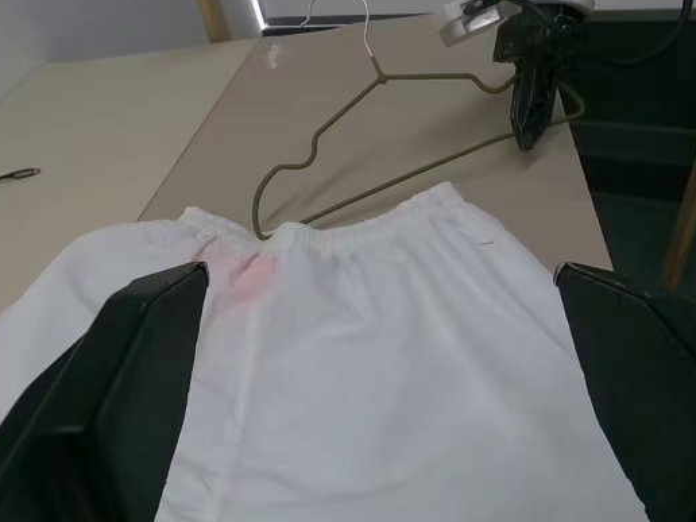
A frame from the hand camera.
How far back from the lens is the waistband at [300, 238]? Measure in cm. 41.7 centimetres
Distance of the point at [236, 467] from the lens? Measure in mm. 301 millimetres
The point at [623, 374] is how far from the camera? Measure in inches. 3.3 inches
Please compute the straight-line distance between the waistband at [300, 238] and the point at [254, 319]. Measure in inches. 3.1 inches
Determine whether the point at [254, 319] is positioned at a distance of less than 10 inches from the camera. nope
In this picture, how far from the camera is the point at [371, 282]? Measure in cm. 38.2 centimetres
